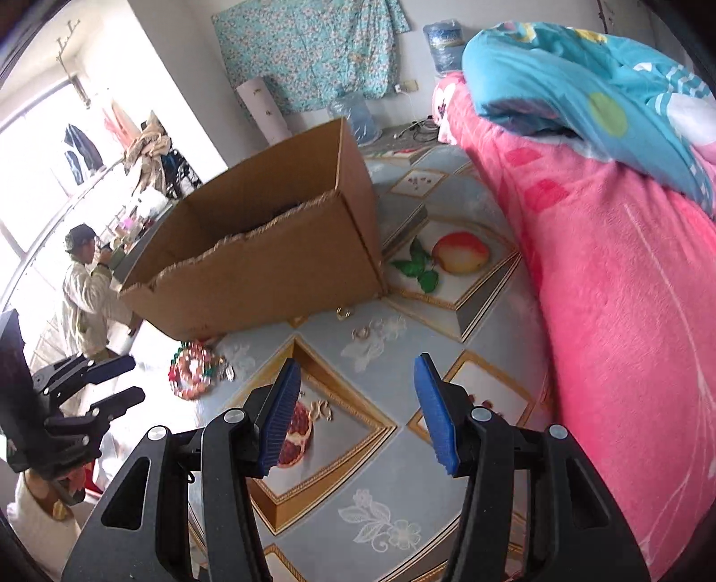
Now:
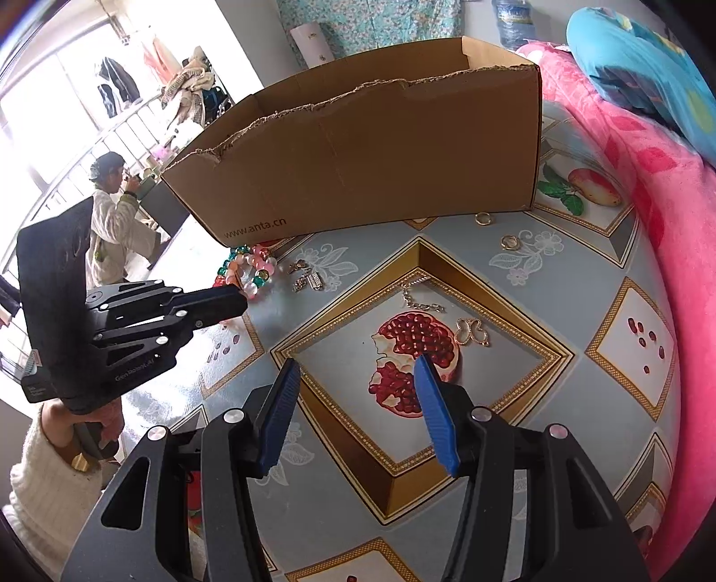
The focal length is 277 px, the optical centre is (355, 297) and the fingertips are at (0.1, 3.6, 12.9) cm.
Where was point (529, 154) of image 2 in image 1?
[361, 260]
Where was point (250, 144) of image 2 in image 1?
[169, 283]
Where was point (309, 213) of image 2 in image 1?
[222, 321]
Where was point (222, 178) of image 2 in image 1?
[158, 302]
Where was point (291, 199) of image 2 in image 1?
[207, 313]
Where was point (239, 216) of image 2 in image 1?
[178, 323]
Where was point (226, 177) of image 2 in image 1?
[160, 301]
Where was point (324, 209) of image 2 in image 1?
[230, 318]
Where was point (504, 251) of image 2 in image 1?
[354, 341]
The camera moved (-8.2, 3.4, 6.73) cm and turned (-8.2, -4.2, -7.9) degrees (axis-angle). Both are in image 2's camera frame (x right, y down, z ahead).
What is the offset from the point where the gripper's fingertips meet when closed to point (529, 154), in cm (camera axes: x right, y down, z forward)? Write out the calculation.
Match in image 1: (361, 260)
Lens distortion: too large to triangulate
Estimated depth ≈ 12.8 cm
Right of the camera ≈ 10.7 cm
Down from the camera ≈ -8.8 cm
From the fingertips = (right, down, depth) - fingertips = (10.7, -8.8, 12.8) - (0.1, 3.6, 12.9) = (10.6, -12.4, -0.1) cm
Between the fingers? no
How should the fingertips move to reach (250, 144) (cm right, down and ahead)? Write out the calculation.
Match in image 1: (169, 283)
Lens distortion: too large to triangulate
Estimated depth ≈ 15.1 cm
Right of the camera ≈ -6.8 cm
Down from the camera ≈ -10.0 cm
From the fingertips = (right, down, depth) - fingertips = (-6.8, -10.0, 15.1) - (0.1, 3.6, 12.9) = (-6.9, -13.6, 2.2) cm
Between the fingers? no
